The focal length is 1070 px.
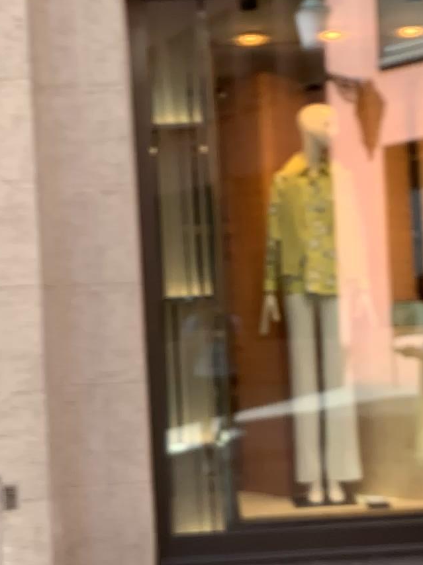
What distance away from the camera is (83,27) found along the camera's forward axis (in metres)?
4.66

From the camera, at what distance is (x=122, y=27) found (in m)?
4.68

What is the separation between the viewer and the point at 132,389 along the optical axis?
464 centimetres

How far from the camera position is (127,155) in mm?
4657

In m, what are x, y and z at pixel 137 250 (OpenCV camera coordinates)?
(-0.32, -0.14, 4.66)

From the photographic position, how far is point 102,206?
4.63 metres

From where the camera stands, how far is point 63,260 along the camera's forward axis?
4.63 metres

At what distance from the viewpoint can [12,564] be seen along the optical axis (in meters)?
4.33

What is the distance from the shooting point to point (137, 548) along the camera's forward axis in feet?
15.3

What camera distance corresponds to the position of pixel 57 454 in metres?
4.60
